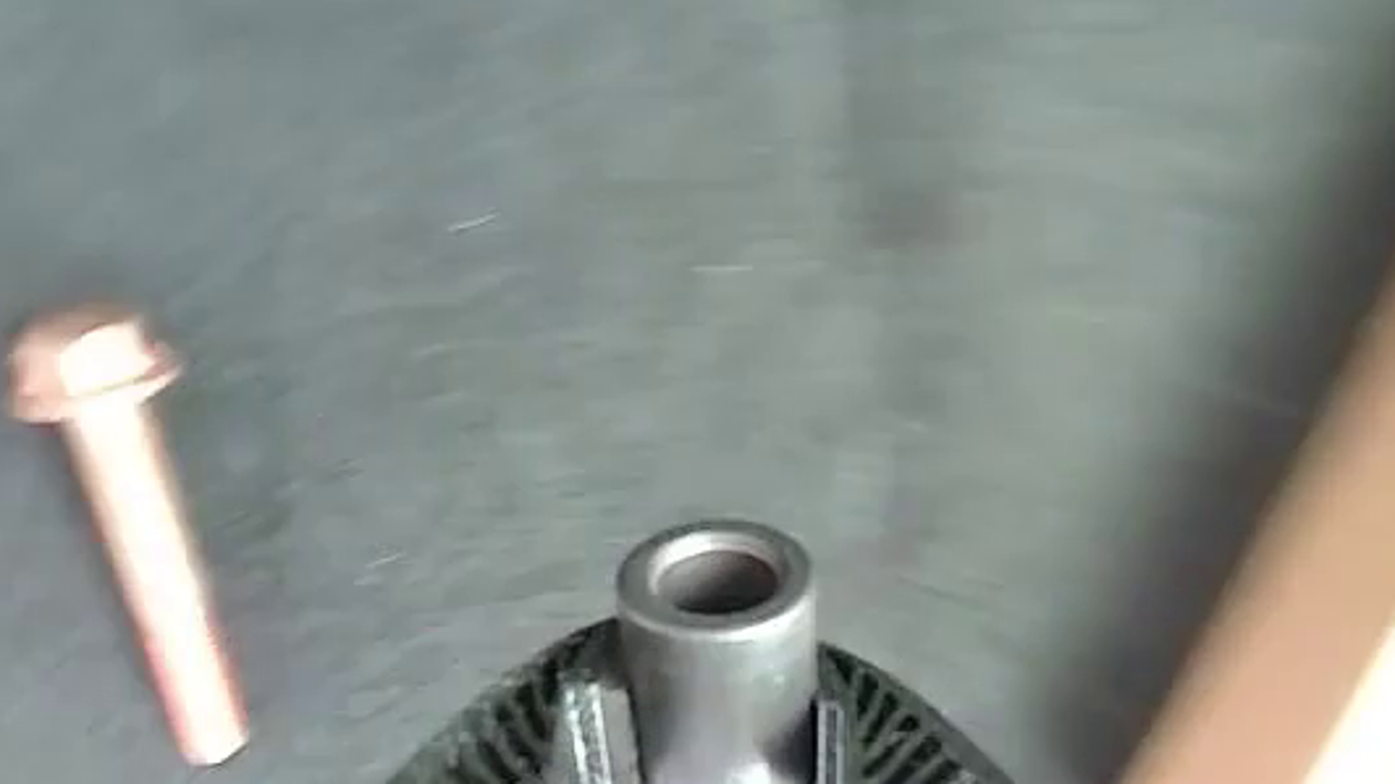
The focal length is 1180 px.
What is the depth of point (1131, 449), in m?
0.198
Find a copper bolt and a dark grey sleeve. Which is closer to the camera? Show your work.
Copper bolt: pixel (127, 525), depth ≈ 18.1 cm
Dark grey sleeve: pixel (714, 777), depth ≈ 12.0 cm
Depths: 12.0 < 18.1
Closer to the camera: dark grey sleeve
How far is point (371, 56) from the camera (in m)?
0.162
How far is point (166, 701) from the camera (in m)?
0.201
